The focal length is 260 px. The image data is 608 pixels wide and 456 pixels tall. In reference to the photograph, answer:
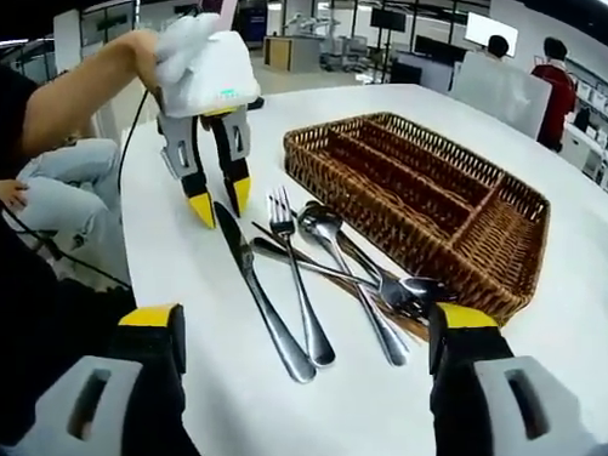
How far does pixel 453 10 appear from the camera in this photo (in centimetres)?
282.1

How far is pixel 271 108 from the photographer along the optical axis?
56.2cm

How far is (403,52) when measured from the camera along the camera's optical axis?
3.051m

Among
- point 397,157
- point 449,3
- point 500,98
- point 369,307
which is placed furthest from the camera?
point 449,3

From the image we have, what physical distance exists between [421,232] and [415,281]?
44 millimetres

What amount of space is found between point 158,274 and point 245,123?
17.2cm

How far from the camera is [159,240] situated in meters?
0.248

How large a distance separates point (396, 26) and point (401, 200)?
3.896 metres

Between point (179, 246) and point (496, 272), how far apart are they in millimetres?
349

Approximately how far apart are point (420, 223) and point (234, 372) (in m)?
0.247

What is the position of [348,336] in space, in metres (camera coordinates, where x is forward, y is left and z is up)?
(0.191, -0.035, -0.087)

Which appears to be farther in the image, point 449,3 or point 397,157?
point 449,3

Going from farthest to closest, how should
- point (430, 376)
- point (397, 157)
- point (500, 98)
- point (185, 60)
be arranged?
point (500, 98)
point (397, 157)
point (430, 376)
point (185, 60)

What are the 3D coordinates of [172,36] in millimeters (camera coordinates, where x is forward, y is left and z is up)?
(112, 83, 117)

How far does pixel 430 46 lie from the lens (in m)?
2.957

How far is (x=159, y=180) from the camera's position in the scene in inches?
13.01

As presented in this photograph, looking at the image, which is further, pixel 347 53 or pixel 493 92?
pixel 347 53

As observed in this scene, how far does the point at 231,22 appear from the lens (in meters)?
0.471

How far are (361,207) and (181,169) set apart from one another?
182mm

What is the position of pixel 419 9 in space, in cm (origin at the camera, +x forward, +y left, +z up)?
(328.9, -233.2, 421.8)

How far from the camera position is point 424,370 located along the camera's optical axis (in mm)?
165

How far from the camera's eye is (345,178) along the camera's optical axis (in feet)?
0.866

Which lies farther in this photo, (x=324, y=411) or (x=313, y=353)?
(x=313, y=353)
